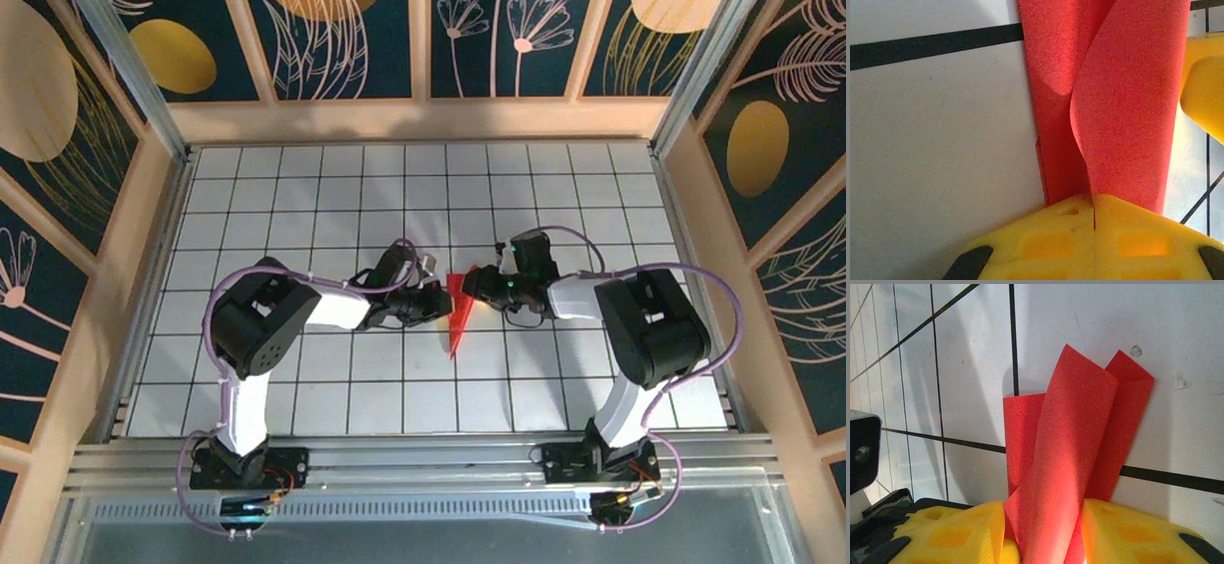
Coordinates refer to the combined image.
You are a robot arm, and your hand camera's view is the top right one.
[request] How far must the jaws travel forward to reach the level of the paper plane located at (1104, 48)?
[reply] 18 millimeters
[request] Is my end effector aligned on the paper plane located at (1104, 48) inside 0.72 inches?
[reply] no
